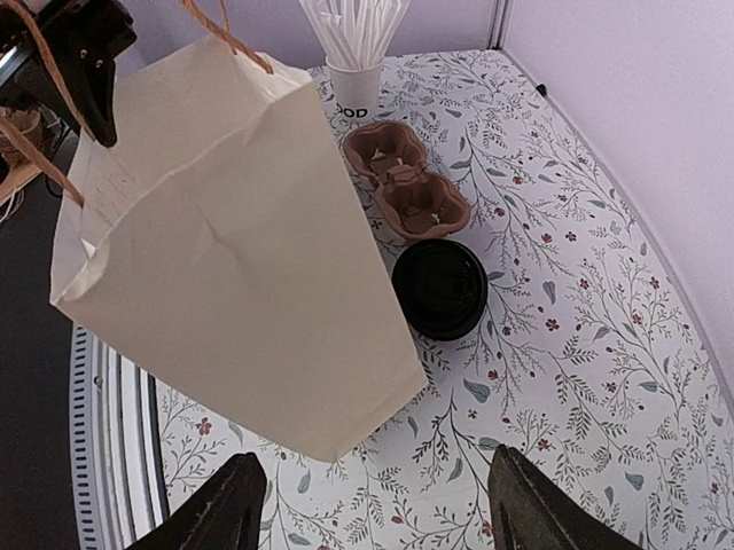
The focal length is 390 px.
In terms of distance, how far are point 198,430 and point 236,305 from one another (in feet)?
1.00

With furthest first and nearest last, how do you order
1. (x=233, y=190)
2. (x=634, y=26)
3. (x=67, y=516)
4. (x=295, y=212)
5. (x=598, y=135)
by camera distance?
(x=598, y=135) → (x=634, y=26) → (x=67, y=516) → (x=295, y=212) → (x=233, y=190)

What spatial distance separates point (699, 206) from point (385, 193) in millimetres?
444

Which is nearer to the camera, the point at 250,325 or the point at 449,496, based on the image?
the point at 250,325

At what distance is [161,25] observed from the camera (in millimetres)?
579

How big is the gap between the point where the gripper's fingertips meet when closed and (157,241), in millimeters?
96

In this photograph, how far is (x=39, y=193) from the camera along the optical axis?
0.56 metres

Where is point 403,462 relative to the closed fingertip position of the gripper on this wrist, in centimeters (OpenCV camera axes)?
(3.3, 13.7, 26.5)

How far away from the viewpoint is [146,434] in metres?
0.37

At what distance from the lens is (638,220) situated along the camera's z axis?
509mm

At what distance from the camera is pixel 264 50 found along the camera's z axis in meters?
0.70

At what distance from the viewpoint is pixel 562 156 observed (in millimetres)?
571

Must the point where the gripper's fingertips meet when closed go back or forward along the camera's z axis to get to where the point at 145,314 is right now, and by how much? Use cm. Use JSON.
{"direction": "forward", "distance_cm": 2.8}

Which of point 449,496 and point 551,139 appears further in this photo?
point 551,139

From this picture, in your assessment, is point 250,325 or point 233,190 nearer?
point 233,190

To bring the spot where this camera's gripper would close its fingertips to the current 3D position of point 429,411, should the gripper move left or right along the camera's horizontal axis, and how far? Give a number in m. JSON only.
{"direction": "right", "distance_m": 0.062}

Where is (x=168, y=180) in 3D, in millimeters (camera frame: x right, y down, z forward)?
(-62, -28, 107)

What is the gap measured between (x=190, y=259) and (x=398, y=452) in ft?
1.04

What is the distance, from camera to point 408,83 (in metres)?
0.67

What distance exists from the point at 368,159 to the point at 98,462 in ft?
1.79

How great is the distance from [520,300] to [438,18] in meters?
0.65

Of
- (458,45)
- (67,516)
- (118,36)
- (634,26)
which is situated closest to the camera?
(118,36)

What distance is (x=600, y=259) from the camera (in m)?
0.47

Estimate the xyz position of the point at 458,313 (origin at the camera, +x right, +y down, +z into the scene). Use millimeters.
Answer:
(84, 38, 360)

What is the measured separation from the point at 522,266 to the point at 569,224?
114 millimetres

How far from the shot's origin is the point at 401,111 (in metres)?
0.62

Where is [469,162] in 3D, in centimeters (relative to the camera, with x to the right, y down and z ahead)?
(15.2, -16.6, 55.9)
